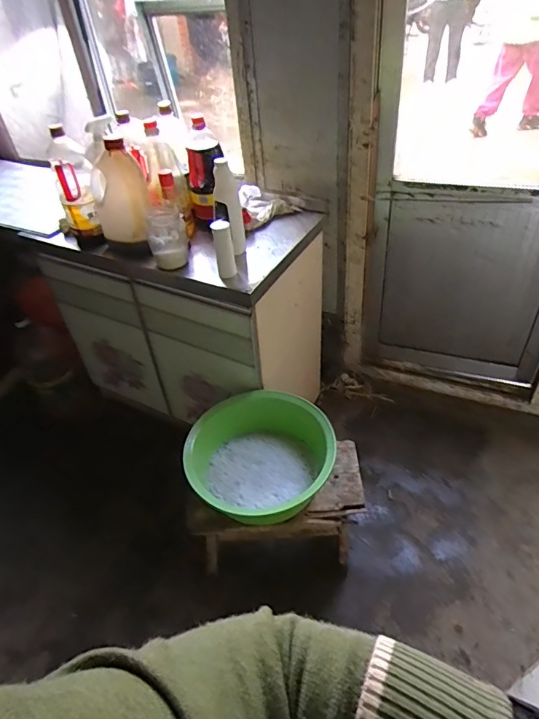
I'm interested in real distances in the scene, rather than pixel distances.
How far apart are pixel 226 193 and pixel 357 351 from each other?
0.894 m

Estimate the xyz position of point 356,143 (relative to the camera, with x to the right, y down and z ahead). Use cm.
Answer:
(23.6, -58.7, 123.9)

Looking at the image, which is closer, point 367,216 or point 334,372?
point 367,216

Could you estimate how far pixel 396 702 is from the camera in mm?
223

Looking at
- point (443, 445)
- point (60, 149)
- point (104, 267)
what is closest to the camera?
point (60, 149)

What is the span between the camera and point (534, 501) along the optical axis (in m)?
1.432

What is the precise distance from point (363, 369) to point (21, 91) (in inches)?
62.56

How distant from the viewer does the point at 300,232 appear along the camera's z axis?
1.196 m

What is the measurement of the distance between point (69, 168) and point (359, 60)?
0.740 meters

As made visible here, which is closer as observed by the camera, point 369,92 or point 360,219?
point 369,92

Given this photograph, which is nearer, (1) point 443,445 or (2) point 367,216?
(2) point 367,216

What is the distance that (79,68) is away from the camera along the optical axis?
54.36 inches

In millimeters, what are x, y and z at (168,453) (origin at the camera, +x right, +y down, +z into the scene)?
(-350, 328, 1584)

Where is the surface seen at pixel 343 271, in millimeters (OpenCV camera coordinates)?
(250, -297, 1541)

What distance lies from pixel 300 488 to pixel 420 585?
1.506ft

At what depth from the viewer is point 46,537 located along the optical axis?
1496 mm

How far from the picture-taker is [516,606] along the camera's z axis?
3.935ft

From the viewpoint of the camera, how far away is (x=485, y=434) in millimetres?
1584

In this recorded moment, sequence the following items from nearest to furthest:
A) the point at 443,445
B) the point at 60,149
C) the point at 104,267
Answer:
the point at 60,149 < the point at 104,267 < the point at 443,445

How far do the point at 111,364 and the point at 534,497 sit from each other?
148.1cm

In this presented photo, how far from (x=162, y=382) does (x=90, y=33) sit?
1036mm

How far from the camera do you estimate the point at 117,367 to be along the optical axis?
168.0cm

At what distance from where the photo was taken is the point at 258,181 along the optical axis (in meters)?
1.415
